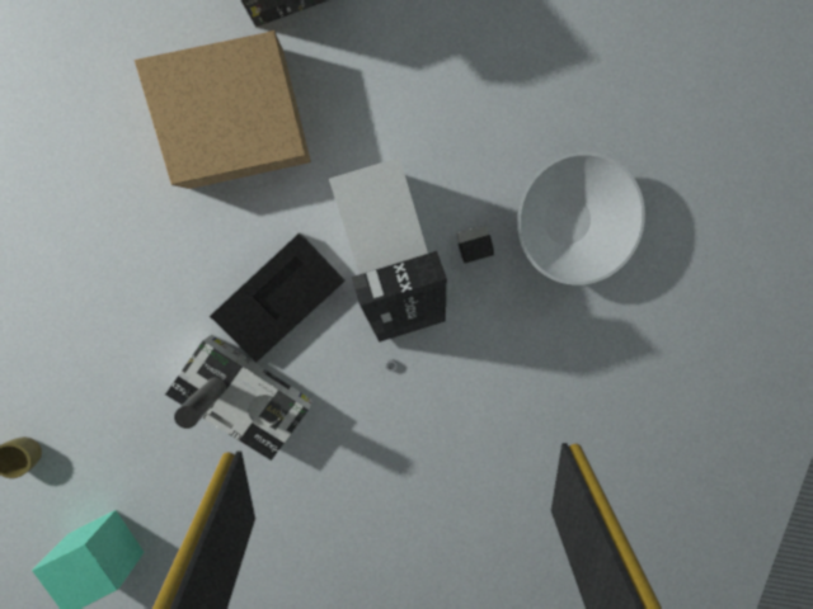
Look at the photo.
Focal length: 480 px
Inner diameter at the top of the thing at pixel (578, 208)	10.1cm
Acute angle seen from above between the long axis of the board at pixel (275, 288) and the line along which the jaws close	41°
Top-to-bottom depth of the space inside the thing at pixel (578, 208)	2.8cm
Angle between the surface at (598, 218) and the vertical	52°
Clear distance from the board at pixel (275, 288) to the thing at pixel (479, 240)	10.1cm
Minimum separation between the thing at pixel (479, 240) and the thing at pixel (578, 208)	2.8cm
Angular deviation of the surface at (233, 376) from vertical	90°
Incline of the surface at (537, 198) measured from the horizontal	42°
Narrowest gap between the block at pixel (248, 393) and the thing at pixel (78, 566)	12.7cm
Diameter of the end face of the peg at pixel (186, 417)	1.6cm
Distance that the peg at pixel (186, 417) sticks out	6.5cm
